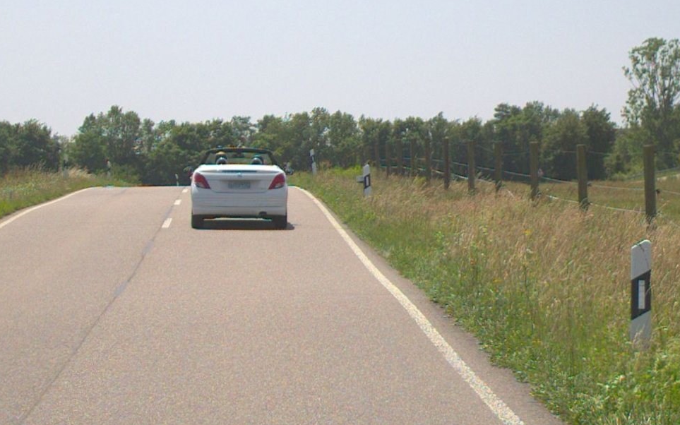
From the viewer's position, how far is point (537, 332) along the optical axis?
18.2 meters

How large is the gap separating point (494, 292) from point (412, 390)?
639cm

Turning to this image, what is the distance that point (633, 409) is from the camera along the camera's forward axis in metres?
12.8

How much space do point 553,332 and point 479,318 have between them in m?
3.26

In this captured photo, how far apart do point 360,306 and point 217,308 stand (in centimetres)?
139

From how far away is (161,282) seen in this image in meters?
27.0

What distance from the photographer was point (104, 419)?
13765 mm

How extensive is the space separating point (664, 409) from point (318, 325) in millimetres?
8231

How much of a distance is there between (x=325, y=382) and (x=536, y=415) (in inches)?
90.2

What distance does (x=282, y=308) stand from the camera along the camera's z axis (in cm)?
2225

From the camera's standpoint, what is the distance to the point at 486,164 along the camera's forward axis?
1839 inches

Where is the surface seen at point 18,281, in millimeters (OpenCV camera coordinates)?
(-3725, 793, 28022)

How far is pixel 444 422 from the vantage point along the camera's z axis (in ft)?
44.8

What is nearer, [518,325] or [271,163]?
[518,325]

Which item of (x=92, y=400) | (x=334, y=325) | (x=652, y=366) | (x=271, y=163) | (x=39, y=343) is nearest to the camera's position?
(x=652, y=366)

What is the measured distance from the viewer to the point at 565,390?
15.0m

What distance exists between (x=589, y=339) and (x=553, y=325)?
1513 mm

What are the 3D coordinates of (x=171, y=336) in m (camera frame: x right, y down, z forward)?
(-1.36, 0.99, 19.52)

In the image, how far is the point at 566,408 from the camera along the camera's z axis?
14.4m

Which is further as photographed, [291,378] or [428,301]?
[428,301]

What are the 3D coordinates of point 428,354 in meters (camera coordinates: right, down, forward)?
(0.66, 1.06, 18.10)

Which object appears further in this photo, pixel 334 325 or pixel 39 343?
pixel 334 325

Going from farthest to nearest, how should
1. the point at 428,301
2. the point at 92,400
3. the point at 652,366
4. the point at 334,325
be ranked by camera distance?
the point at 428,301, the point at 334,325, the point at 92,400, the point at 652,366
